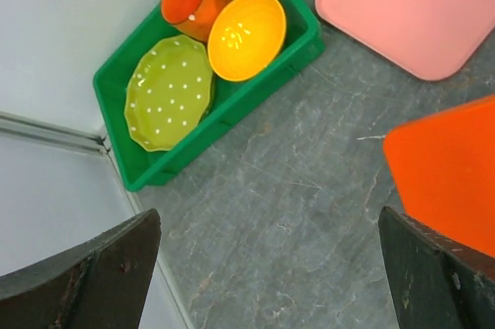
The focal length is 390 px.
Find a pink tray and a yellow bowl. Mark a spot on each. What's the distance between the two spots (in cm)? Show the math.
Pink tray: at (425, 14), depth: about 44.7 cm
Yellow bowl: at (246, 38), depth: about 53.1 cm
Difference across the image: about 21.6 cm
Depth difference = 53.1 - 44.7 = 8.4 cm
Distance = sqrt(difference across the image^2 + depth difference^2) = sqrt(21.6^2 + 8.4^2) = 23.2 cm
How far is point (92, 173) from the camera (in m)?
0.725
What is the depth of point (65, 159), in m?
0.696
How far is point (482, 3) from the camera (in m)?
0.416
